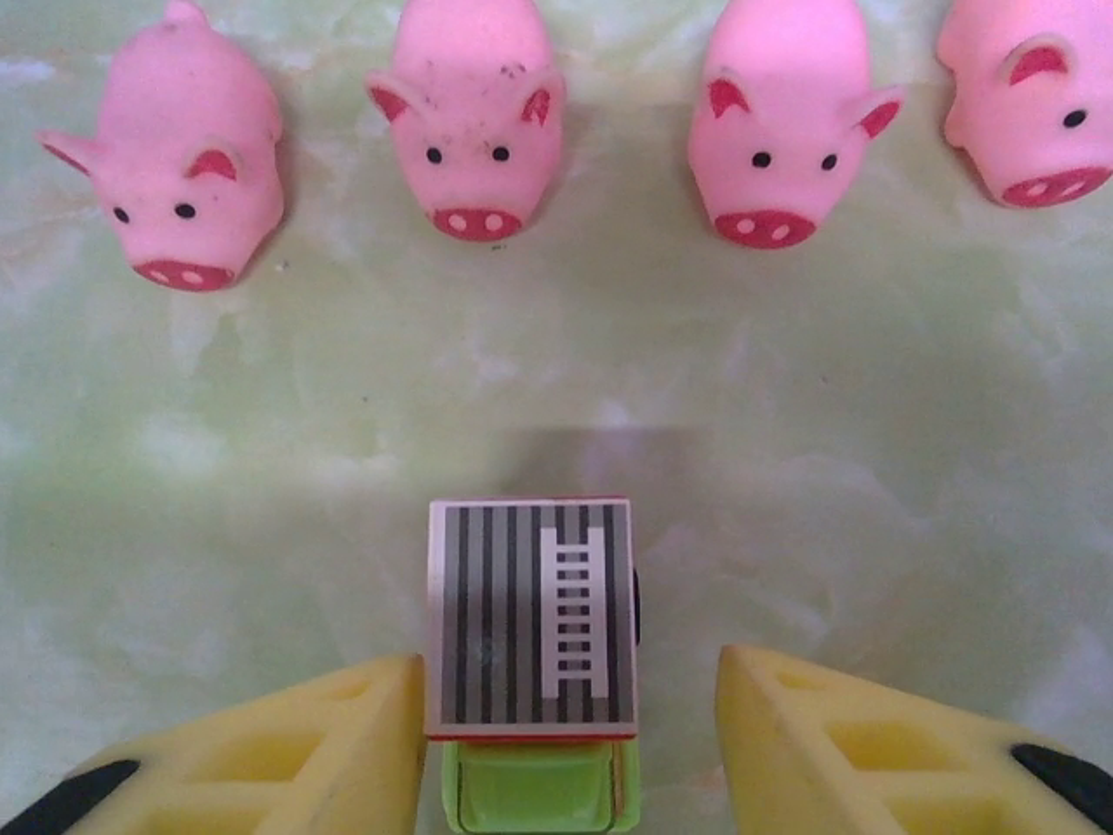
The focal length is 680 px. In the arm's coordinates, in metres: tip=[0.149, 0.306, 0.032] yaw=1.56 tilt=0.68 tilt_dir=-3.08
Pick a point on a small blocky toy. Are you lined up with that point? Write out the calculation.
Small blocky toy: pixel (531, 609)
Spot straight below the gripper: (574, 684)
Offset right in the picture ≈ -0.004 m
Offset up in the picture ≈ 0.011 m
Picture right, in the arm's axes = (cos(yaw), sin(yaw)) = (cos(1.56), sin(1.56)) = (0.011, 1.000)
Picture up, in the arm's axes = (-sin(yaw), cos(yaw)) = (-1.000, 0.011)
Move = offset right × picture right + offset up × picture up = -0.004 × (0.011, 1.000) + 0.011 × (-1.000, 0.011) = (-0.011, -0.004) m
Target = tip + move = (0.149, 0.306) + (-0.011, -0.004) = (0.138, 0.302) m
Distance to move = √((-0.011)² + (-0.004)²) = 0.012 m
Lined up (within 0.02 m)? 0.012 < 0.02, so yes
